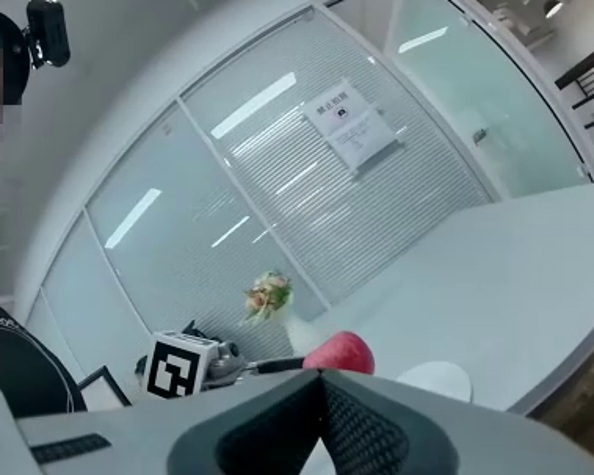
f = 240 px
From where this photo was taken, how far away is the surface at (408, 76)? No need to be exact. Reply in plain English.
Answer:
About 47 inches from the camera.
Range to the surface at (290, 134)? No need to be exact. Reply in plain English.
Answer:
51 inches, roughly.
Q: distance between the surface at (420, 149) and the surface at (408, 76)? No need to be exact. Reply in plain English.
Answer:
Close to 20 inches.
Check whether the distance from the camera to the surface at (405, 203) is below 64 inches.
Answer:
Yes
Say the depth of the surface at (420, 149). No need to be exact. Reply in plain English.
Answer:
That's 46 inches.
